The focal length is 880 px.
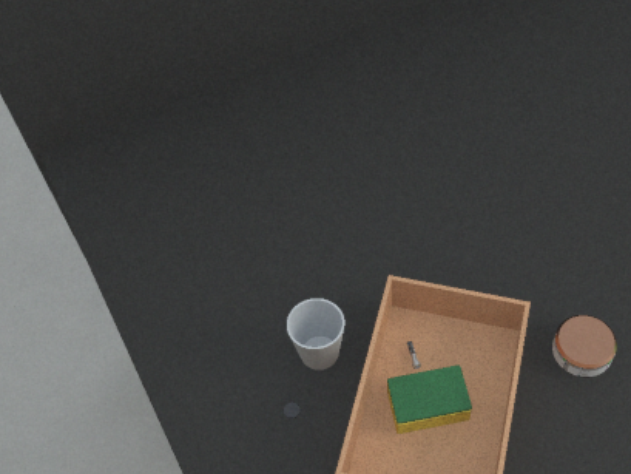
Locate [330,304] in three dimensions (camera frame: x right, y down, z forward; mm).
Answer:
(21, 93, 1208)

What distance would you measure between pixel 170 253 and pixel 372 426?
0.42m

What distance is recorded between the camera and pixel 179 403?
48.41 inches

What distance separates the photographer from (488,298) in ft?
3.96

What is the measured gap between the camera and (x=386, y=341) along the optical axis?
1.26 m

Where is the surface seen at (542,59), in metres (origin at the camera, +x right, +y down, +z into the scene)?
(0.405, -0.316, 1.565)

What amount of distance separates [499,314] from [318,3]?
2.152 ft

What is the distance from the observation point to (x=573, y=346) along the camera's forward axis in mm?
1197

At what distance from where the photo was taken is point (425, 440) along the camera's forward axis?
116.8 centimetres

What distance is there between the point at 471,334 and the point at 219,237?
0.42 m

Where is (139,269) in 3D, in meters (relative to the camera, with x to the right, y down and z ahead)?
(-0.267, 0.050, 1.364)

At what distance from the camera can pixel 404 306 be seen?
50.53 inches

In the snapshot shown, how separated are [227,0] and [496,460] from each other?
0.84m

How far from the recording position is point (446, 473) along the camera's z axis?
1.14 meters

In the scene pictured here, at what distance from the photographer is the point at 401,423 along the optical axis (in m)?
1.15

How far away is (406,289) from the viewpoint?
124.4 centimetres
